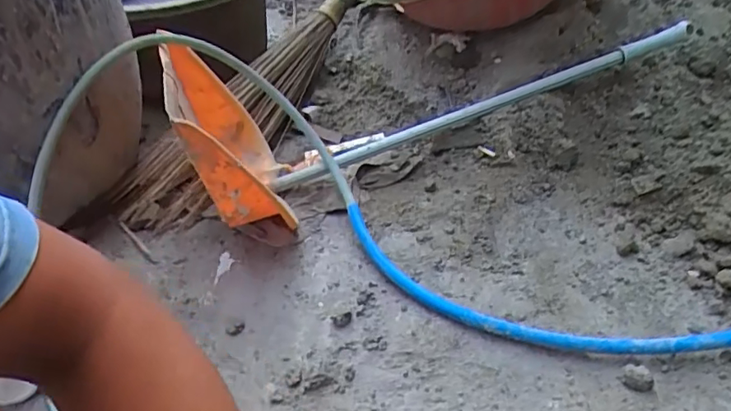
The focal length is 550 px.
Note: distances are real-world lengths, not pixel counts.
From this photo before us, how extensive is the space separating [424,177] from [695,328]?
0.441 meters

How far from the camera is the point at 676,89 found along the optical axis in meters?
1.002

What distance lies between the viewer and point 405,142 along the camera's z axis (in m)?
0.950

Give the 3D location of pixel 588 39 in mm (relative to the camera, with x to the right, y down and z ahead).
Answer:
(414, -309, 1032)

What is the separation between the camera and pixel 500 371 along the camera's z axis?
2.102 feet

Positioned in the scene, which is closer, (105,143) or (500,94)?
(105,143)

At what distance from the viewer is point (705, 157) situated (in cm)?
85.1

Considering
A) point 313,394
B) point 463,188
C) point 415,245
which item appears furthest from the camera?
point 463,188

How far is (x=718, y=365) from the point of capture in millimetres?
647

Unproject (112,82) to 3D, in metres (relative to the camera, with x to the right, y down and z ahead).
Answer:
(-0.380, -0.185, 0.832)

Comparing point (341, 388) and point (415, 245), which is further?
point (415, 245)

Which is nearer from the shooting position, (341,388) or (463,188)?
(341,388)

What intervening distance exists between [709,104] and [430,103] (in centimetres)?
47.6

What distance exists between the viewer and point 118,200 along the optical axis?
938mm

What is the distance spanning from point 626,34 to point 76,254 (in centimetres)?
106.6

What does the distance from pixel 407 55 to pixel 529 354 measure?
0.624 m

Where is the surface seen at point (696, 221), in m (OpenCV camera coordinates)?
(0.476, 0.023, 0.796)

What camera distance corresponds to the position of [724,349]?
0.655m

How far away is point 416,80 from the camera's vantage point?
102.3 centimetres

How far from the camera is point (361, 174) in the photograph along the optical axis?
3.065 feet

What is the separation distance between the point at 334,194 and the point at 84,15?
0.449 metres

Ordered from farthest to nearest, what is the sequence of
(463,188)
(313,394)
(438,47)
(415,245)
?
(438,47), (463,188), (415,245), (313,394)

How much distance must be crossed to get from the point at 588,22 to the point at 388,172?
47.6cm
